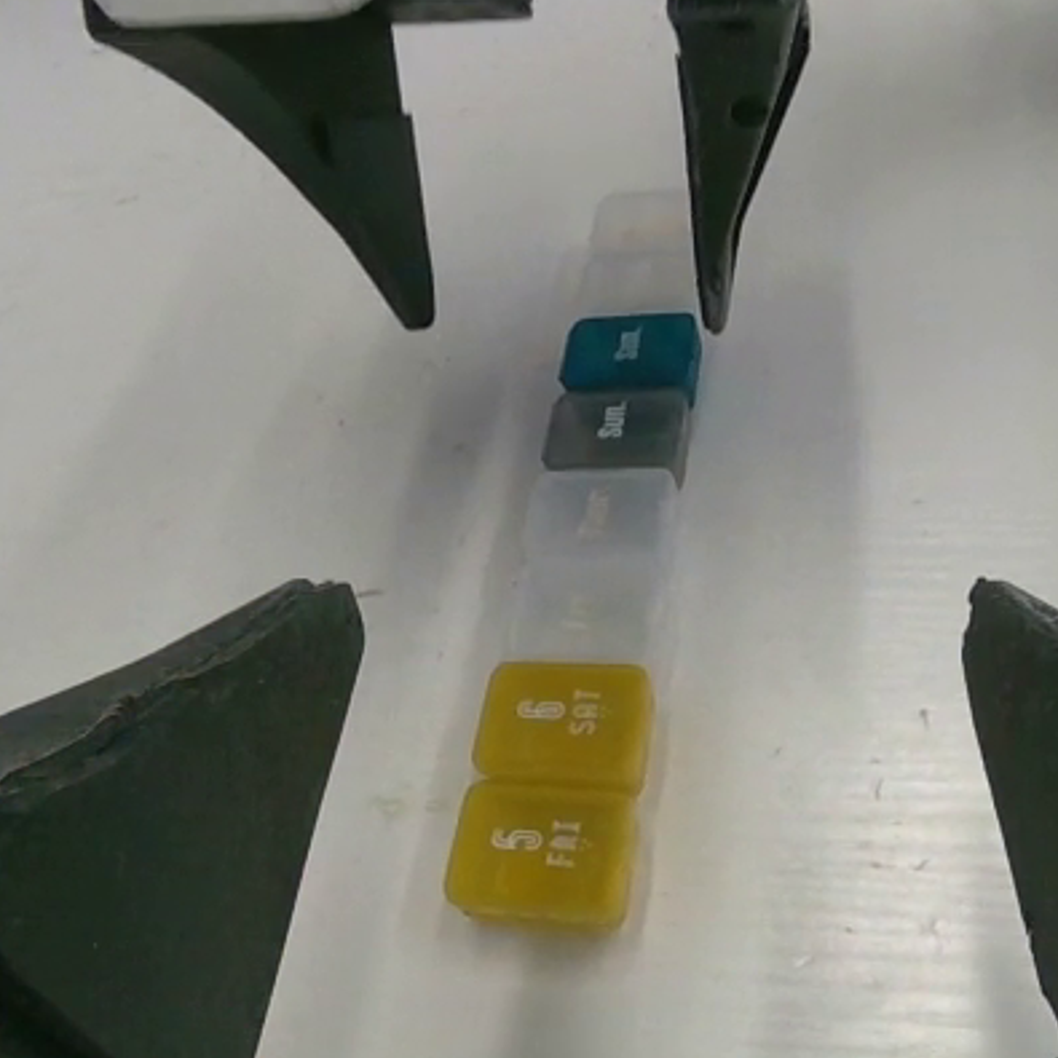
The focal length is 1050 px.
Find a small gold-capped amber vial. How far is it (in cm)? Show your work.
Position in the image: (539, 858)
Opposite edges: (454, 846), (630, 865)
Apparent span = sqrt((630 - 454)^2 + (865 - 846)^2) = 177 px
Actual span ≈ 4.0 cm
Depth = focal length * actual span / apparent span = 1050 * 4.0 / 177 = 23.7 cm
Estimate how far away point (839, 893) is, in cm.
23.2
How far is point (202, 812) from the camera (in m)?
0.104
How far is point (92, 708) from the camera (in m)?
0.096
